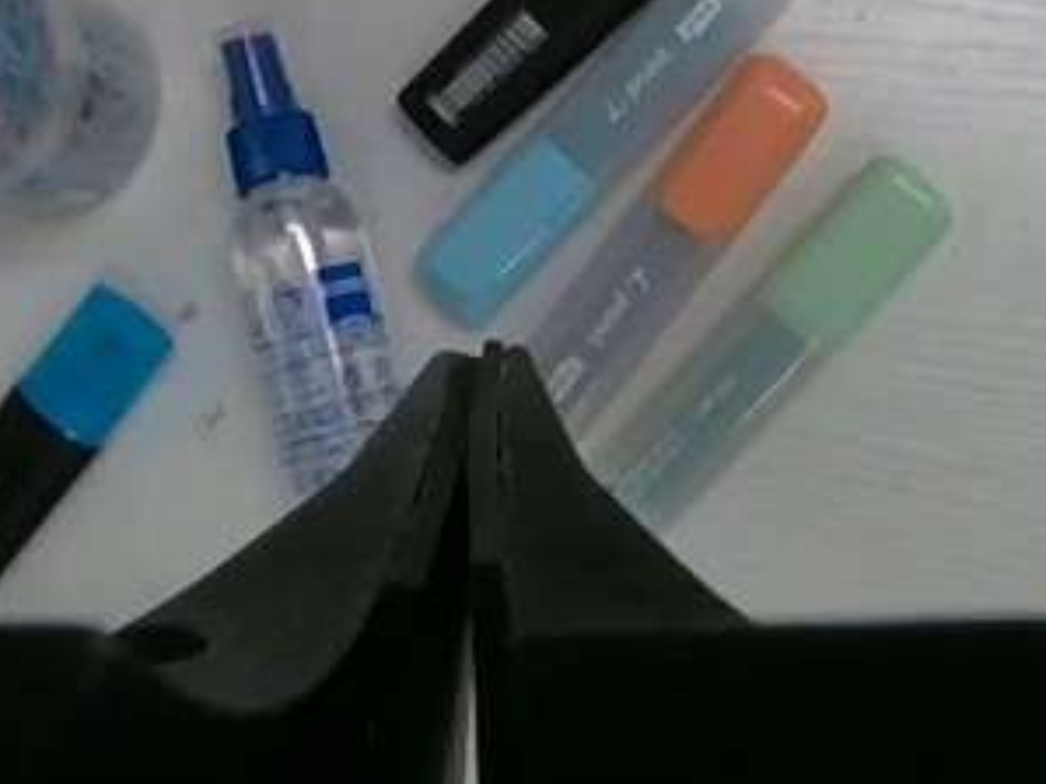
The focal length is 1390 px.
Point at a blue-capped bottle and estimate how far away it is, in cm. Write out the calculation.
Location: (302, 250)
Opposite edges: (237, 269), (367, 239)
Size in pixels = √((367 - 237)² + (269 - 239)²) = 133 px
Actual size ≈ 3.2 cm
Distance = focal length · actual size / size in pixels = 1390 · 3.2 / 133 = 33.4 cm
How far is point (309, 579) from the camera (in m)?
0.09
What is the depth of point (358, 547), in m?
0.09
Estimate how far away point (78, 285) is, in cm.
35.4
